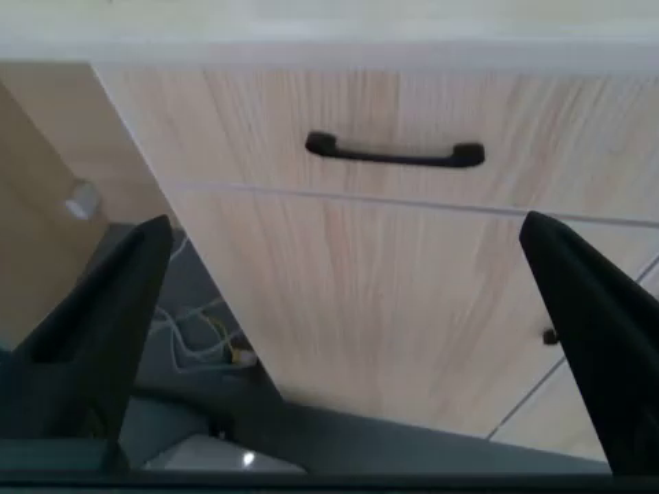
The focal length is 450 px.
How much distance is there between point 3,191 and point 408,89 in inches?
45.52

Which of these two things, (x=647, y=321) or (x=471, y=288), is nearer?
(x=647, y=321)

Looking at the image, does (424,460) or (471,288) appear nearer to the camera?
(471,288)

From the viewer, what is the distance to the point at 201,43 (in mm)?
305

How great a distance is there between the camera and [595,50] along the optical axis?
26.2 centimetres

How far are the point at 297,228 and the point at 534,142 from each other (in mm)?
244

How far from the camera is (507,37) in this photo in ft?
0.895

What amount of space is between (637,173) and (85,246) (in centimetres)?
141.8

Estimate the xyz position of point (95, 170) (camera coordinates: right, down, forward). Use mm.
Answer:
(-646, -209, 1205)

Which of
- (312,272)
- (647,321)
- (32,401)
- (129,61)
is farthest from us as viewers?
(312,272)

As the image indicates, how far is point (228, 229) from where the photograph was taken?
504 mm

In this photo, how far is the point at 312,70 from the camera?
0.979 ft

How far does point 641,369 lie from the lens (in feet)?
0.253

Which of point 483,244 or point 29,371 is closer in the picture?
point 29,371

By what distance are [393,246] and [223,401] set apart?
83.6 cm

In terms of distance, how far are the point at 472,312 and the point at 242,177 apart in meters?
0.338

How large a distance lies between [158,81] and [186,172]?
0.347 feet

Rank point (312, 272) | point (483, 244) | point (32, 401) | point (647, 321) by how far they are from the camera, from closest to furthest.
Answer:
point (32, 401)
point (647, 321)
point (483, 244)
point (312, 272)

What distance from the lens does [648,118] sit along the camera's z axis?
28.6 centimetres

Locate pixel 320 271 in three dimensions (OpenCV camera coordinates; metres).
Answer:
(-0.013, 0.030, 0.551)

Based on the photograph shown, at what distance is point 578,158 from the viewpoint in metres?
0.323

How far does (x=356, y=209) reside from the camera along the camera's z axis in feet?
1.396

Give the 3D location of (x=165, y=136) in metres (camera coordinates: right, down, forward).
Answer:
(-0.142, -0.095, 0.379)
